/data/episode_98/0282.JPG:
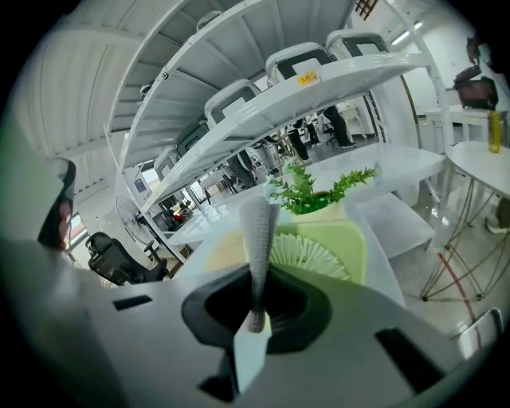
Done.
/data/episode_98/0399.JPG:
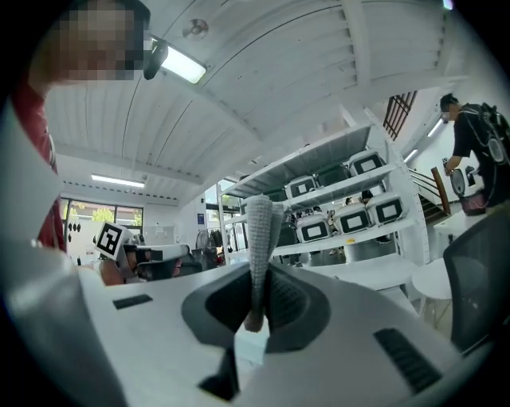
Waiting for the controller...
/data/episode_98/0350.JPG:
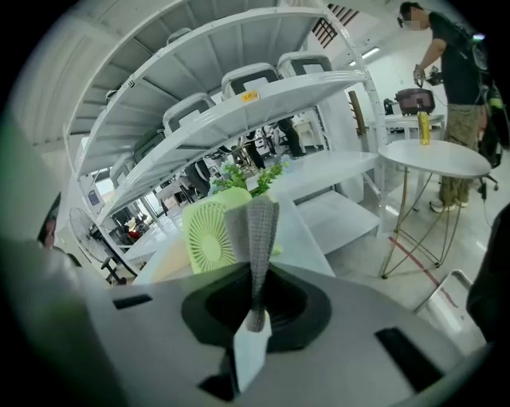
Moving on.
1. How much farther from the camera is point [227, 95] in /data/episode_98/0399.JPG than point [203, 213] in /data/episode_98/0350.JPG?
1.093 metres.
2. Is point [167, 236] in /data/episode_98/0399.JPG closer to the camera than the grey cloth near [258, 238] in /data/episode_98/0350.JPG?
No.
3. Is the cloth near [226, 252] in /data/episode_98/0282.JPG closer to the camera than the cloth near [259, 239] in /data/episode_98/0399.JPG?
No.
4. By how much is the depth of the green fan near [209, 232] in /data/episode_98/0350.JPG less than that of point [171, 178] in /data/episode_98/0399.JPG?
2.205 metres.
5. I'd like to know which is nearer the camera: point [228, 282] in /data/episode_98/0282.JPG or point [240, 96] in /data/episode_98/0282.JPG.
Point [228, 282] in /data/episode_98/0282.JPG.
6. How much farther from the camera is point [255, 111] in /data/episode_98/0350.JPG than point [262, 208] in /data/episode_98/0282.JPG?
0.398 metres.
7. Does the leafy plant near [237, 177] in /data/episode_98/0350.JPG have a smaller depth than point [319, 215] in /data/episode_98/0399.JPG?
Yes.
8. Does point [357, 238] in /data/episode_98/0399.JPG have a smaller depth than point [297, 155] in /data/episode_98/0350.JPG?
Yes.
